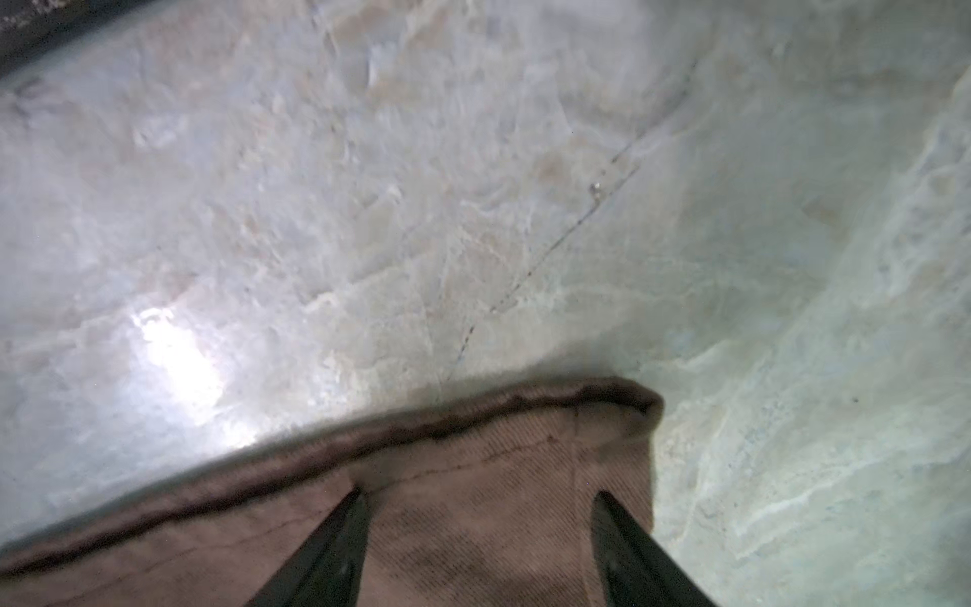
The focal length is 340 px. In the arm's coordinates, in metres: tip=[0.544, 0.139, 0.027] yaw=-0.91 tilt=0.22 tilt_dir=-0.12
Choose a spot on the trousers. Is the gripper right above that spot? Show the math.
Trousers: at (524, 451)
Going straight down, the gripper lands at: (470, 483)
Error right in the picture ≈ 0.017 m
Error up in the picture ≈ 0.009 m
Picture right, in the arm's axes = (cos(yaw), sin(yaw)) = (cos(-0.91), sin(-0.91)) = (0.614, -0.790)
Picture up, in the arm's axes = (-sin(yaw), cos(yaw)) = (0.790, 0.614)
Move = error right × picture right + error up × picture up = 0.017 × (0.614, -0.790) + 0.009 × (0.790, 0.614) = (0.018, -0.008) m
New position = tip + move = (0.544, 0.139) + (0.018, -0.008) = (0.562, 0.131) m
Distance to move = √(0.018² + (-0.008)²) = 0.01970 m
Lined up (within 0.02 m)? 0.01970 < 0.02, so yes
